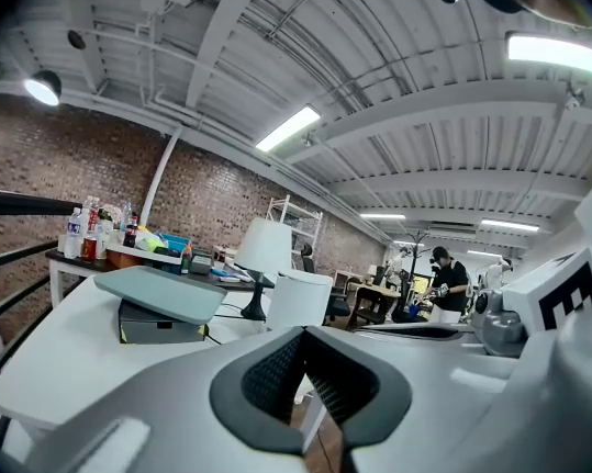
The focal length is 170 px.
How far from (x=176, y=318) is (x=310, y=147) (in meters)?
2.659

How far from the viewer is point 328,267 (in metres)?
4.735

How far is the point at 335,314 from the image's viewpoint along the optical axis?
1749 millimetres

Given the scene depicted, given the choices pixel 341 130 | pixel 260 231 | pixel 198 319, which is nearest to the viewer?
pixel 198 319

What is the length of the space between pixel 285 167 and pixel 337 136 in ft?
4.483

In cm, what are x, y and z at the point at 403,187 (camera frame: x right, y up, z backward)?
(198.8, 95.0, -271.5)

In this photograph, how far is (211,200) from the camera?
2.643m

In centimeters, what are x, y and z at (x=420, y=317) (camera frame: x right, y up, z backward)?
(191.1, -123.1, -200.4)

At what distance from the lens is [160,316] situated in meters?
0.282

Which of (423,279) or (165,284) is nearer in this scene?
(165,284)

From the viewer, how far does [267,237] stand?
524 millimetres

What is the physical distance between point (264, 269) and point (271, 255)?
0.051 m

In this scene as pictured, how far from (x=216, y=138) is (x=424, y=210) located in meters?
4.887

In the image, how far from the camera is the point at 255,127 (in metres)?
2.614

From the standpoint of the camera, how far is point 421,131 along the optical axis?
167.7 cm

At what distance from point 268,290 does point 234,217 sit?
7.312ft

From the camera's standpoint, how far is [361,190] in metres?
3.453

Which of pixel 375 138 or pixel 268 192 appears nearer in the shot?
pixel 375 138

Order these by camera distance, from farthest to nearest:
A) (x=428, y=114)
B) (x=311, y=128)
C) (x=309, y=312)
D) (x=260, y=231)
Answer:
(x=311, y=128), (x=428, y=114), (x=260, y=231), (x=309, y=312)

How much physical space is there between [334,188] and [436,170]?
227.3cm

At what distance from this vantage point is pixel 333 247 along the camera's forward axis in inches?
188.95

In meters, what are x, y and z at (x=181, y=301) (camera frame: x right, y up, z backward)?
(-0.283, -0.155, -0.346)

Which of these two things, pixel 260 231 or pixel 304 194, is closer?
pixel 260 231
